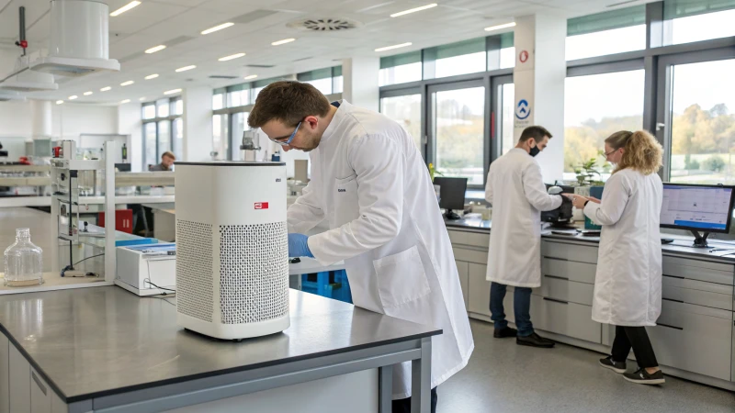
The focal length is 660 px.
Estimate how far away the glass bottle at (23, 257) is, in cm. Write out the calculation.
Opposite edges: (23, 227), (23, 286)
Physical size ≈ 21.9 cm
Size in pixels = 286 - 227 = 59 px
Depth = focal length × physical size / size in pixels = 660 × 21.9 / 59 = 245.0 cm
